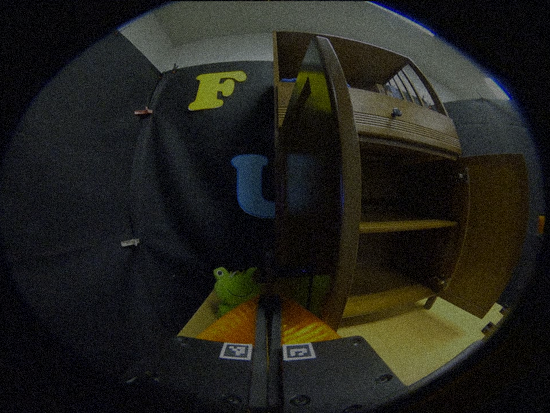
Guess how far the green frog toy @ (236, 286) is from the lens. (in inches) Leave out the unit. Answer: 18.3
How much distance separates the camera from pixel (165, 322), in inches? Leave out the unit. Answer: 27.4
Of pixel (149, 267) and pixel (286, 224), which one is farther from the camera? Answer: pixel (149, 267)
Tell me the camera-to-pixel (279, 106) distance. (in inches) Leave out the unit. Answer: 13.7
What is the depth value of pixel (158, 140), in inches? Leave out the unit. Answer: 27.8
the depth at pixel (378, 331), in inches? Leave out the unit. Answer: 13.3
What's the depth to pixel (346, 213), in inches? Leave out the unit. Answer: 4.0
